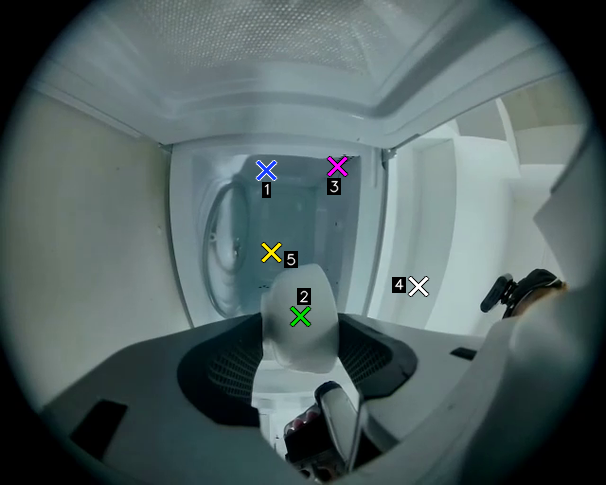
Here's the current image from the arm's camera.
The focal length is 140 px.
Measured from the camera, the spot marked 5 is 39 cm away.
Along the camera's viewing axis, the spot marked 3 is 17 cm out.
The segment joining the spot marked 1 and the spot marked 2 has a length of 27 cm.
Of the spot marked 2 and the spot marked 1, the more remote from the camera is the spot marked 1.
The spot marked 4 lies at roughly 50 cm from the camera.
